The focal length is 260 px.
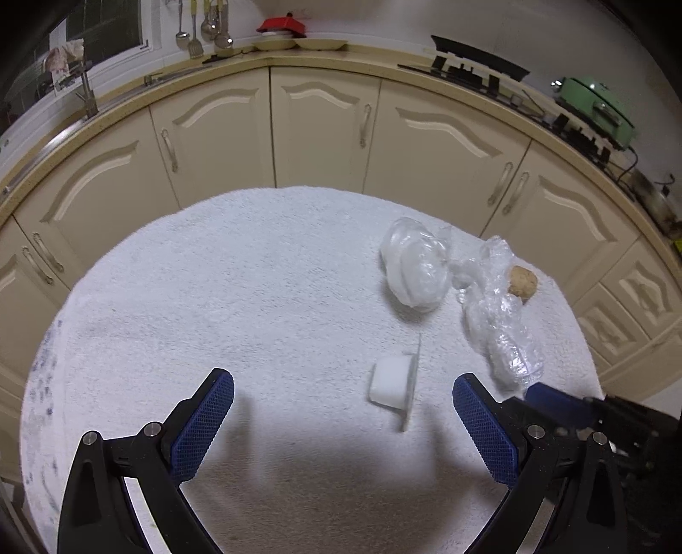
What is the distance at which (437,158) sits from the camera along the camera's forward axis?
1.943ft

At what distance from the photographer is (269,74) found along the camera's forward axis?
617 millimetres

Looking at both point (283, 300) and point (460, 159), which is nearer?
point (283, 300)

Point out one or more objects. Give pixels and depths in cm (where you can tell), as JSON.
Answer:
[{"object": "cup", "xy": [392, 384], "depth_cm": 14.4}, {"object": "sink", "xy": [85, 98]}, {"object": "stove", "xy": [477, 68]}]

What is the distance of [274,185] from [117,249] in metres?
0.91

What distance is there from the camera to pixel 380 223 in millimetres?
231

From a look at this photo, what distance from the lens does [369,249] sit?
215mm

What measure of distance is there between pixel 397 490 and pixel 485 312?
0.408ft

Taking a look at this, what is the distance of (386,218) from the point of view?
0.768 ft

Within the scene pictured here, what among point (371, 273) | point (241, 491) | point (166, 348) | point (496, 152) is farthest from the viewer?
point (496, 152)

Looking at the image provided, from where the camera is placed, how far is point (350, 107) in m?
0.61

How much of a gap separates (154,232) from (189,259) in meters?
0.07

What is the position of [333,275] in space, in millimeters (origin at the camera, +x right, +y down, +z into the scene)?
(-5, -16, 199)

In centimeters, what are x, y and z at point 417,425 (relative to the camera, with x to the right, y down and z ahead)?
(4.6, 7.7, 14.6)

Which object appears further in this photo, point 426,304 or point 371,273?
point 371,273

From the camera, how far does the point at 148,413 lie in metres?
0.13

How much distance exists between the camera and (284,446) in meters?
0.13

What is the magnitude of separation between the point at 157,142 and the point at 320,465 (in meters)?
0.75
